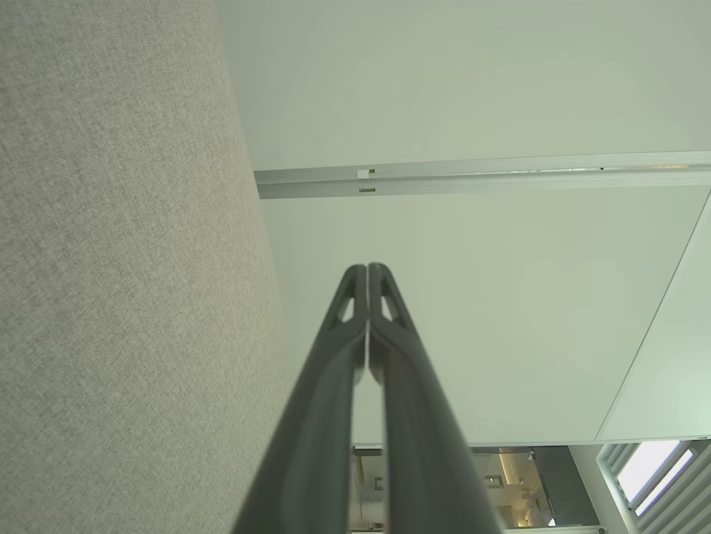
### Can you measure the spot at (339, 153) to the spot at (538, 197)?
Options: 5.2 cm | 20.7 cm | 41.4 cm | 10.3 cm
41.4 cm

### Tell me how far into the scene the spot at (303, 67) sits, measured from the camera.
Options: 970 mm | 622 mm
622 mm

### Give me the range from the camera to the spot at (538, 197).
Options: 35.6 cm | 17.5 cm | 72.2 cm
72.2 cm

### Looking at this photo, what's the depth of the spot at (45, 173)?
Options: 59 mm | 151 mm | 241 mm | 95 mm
151 mm

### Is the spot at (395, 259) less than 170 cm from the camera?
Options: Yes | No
Yes

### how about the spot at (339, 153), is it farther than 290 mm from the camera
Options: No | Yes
Yes

